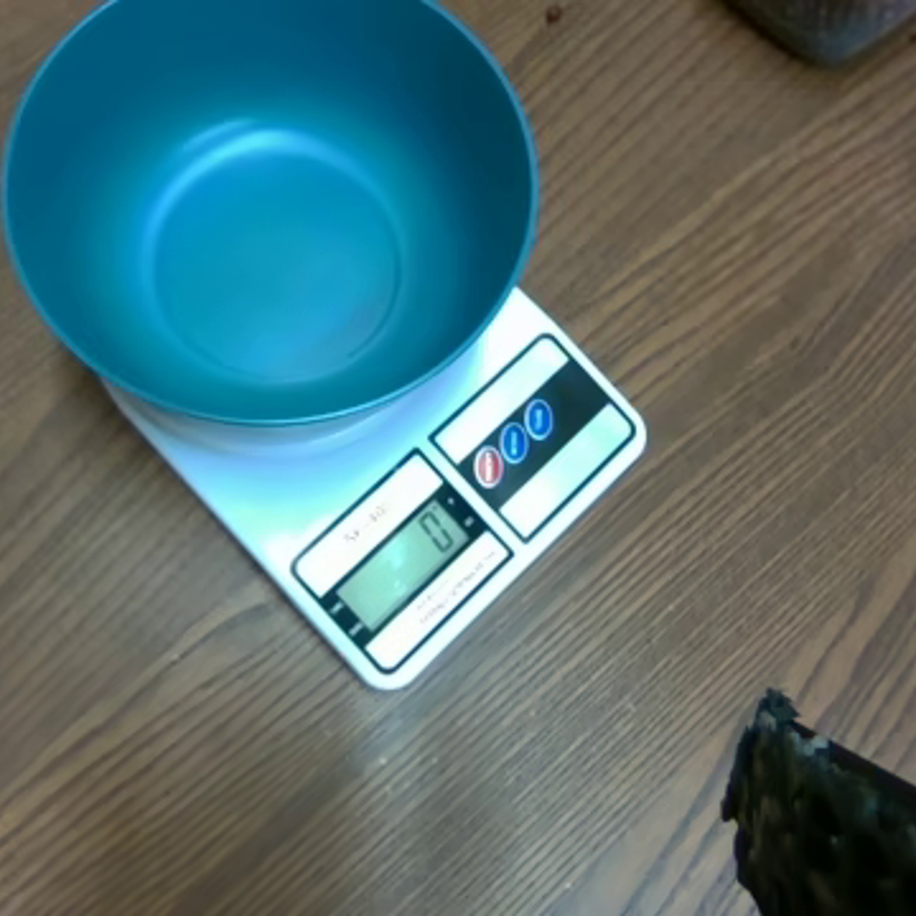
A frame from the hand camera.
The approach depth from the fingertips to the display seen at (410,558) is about 0.192 meters.
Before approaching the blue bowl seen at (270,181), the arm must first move 0.031 meters left and 0.027 meters up.
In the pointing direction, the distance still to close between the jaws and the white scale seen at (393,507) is 0.202 meters.
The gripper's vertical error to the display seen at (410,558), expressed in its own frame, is 0.097 meters down.
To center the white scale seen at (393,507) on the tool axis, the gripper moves 0.017 meters right and 0.081 meters down.
